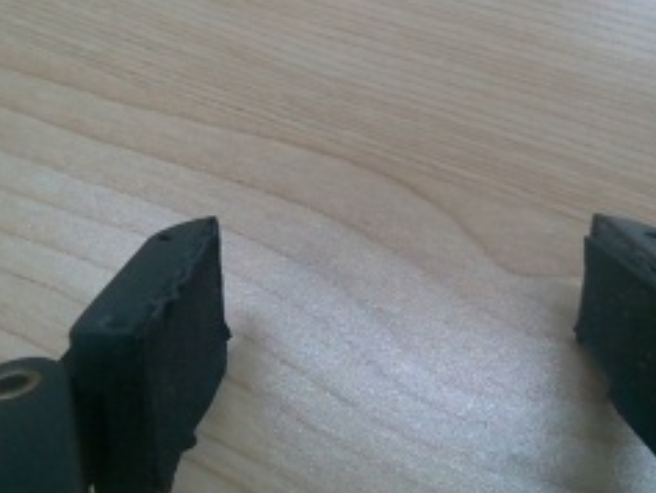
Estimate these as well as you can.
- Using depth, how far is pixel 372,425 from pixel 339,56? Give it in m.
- ~0.087 m
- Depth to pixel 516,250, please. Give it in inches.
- 4.6 in.
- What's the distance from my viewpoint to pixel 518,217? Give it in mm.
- The camera is 120 mm from pixel 518,217.
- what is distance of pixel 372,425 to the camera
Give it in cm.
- I'd estimate 10.4 cm.
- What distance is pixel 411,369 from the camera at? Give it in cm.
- It's roughly 10.8 cm from the lens.
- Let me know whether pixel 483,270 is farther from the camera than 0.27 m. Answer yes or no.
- No
